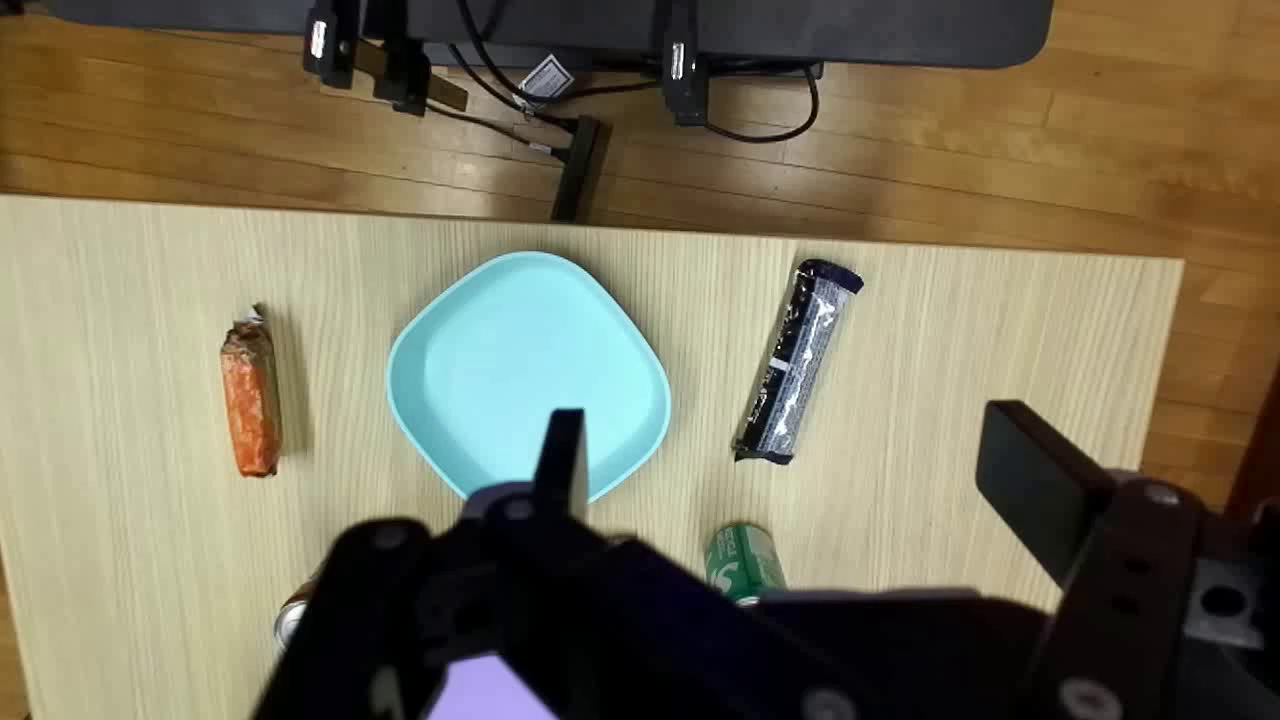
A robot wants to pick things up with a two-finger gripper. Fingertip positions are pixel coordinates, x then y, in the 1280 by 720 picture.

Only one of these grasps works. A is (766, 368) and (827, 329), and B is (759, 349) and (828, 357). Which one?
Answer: B

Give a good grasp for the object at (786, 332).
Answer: [[754, 353], [826, 376]]

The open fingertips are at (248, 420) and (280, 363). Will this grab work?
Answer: No

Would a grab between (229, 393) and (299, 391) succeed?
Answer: Yes

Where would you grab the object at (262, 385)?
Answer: [[216, 371], [310, 386]]

